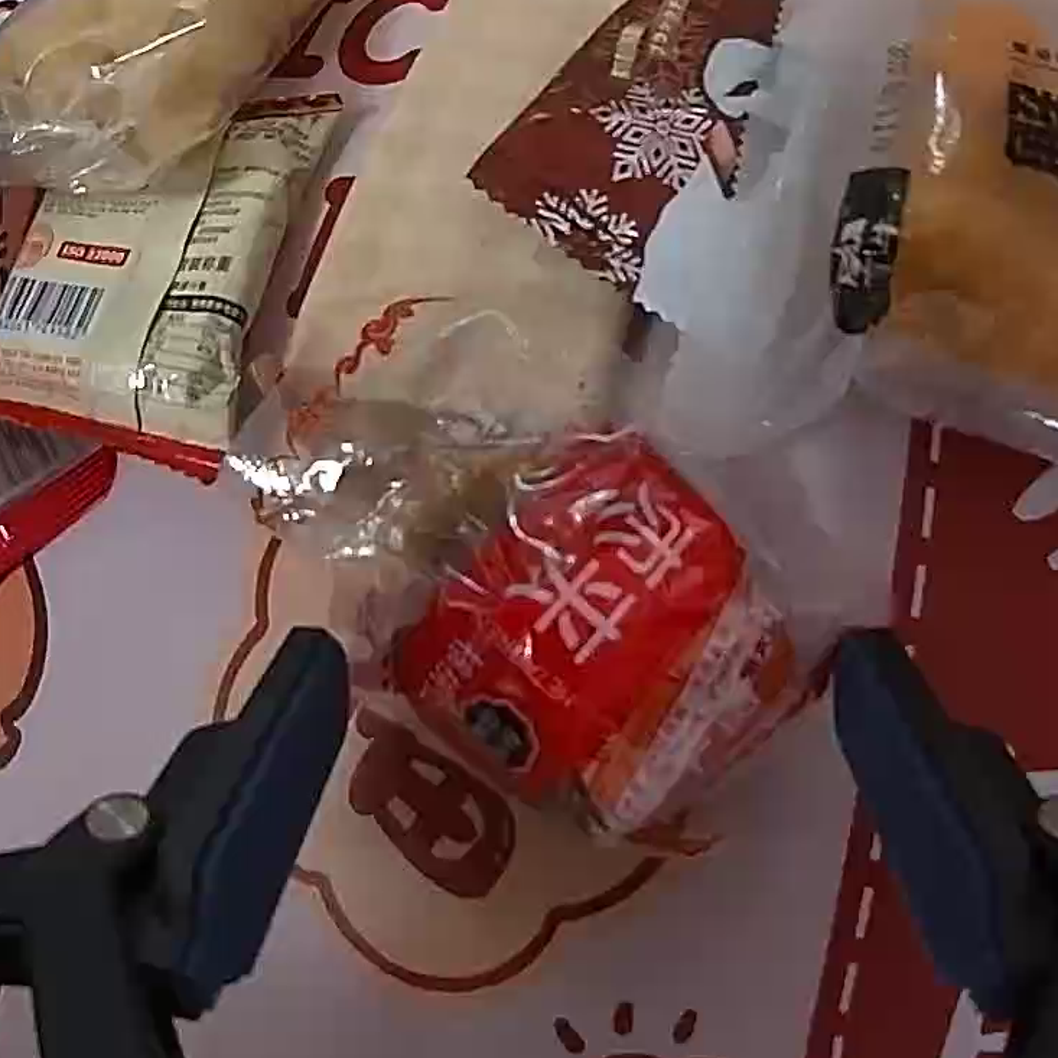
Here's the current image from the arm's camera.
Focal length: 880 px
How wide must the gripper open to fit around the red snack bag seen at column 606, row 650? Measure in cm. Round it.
4 cm

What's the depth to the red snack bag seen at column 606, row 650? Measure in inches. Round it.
4 in

